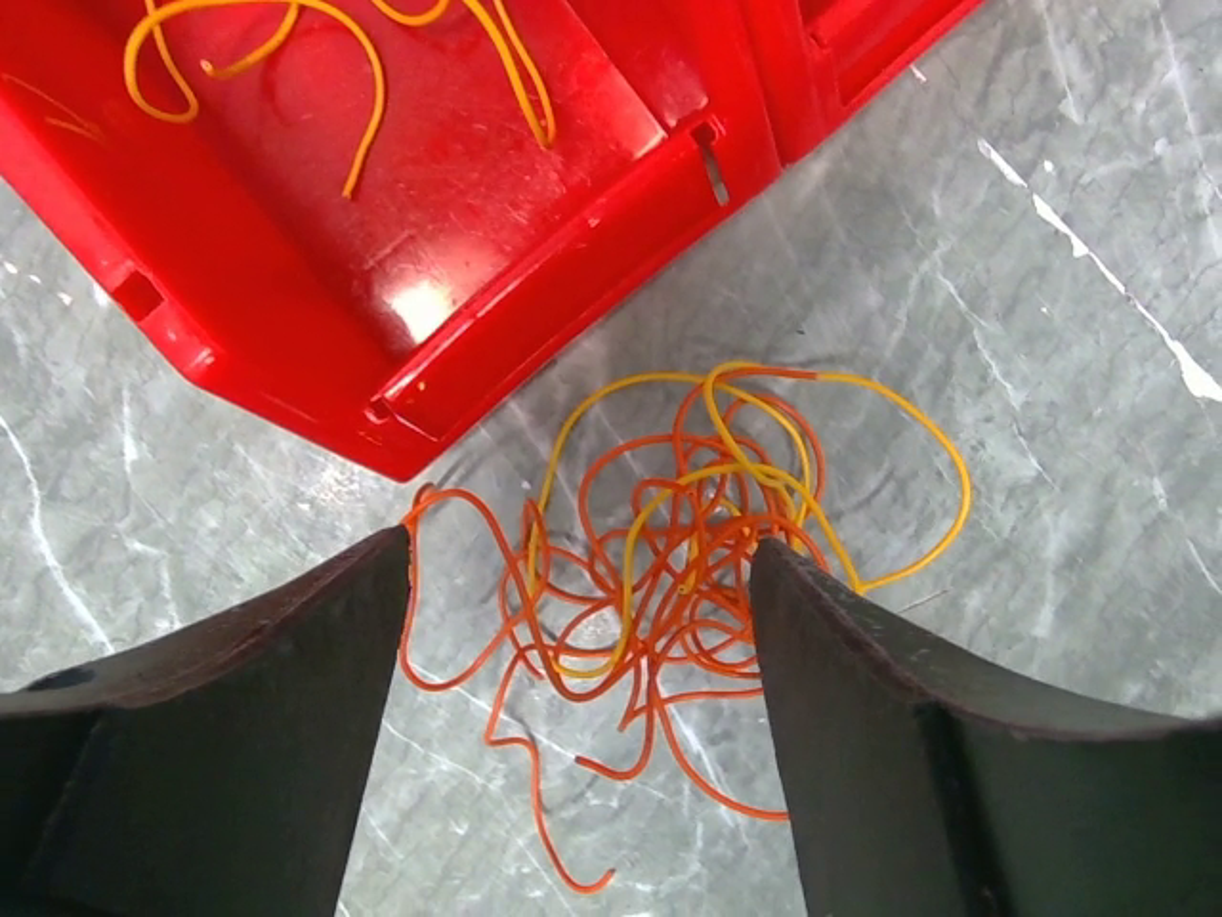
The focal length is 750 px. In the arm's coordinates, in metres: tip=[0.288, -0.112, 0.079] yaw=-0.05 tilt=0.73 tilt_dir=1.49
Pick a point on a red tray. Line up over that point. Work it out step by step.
Red tray: pixel (371, 319)
Spot straight below the gripper: (585, 486)
Error right in the image ~ -0.059 m
Error up in the image ~ 0.047 m
Image right, in the arm's axes = (cos(yaw), sin(yaw)) = (cos(-0.05), sin(-0.05)) = (0.999, -0.050)
Image up, in the arm's axes = (-sin(yaw), cos(yaw)) = (0.050, 0.999)
Move = error right * image right + error up * image up = -0.059 * (0.999, -0.050) + 0.047 * (0.050, 0.999) = (-0.057, 0.050) m
Goal = tip + move = (0.288, -0.112) + (-0.057, 0.050) = (0.231, -0.062) m
Length of the move = sqrt((-0.057)**2 + 0.050**2) = 0.076 m
Lined up to begin with (within 0.02 m)? 0.076 >= 0.02, so no
